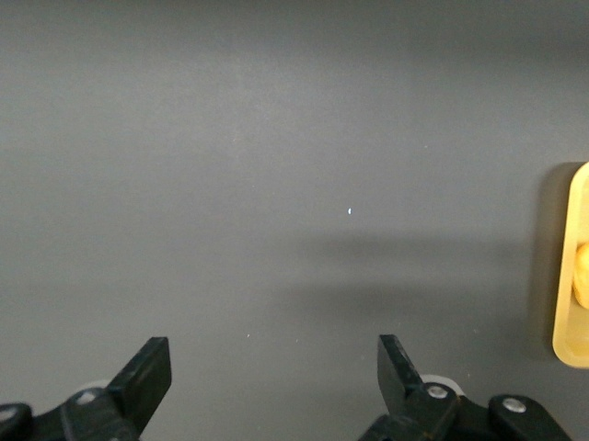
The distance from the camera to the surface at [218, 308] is 48.7cm.
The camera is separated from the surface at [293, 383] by 50.3cm.
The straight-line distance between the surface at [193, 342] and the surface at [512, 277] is 43.8cm.
